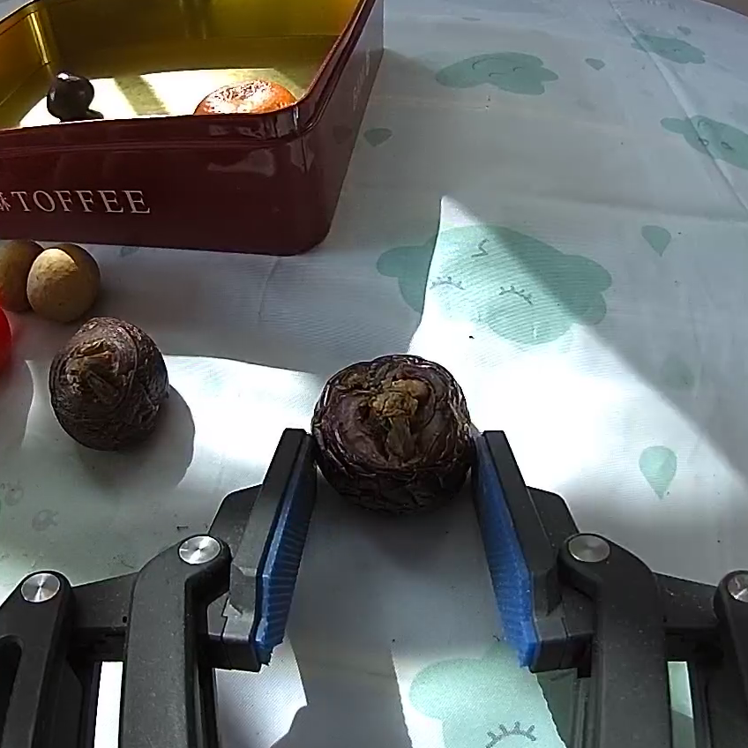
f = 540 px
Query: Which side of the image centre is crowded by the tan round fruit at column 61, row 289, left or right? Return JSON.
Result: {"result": "left"}
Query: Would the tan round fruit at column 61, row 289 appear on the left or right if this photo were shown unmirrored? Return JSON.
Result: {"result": "left"}
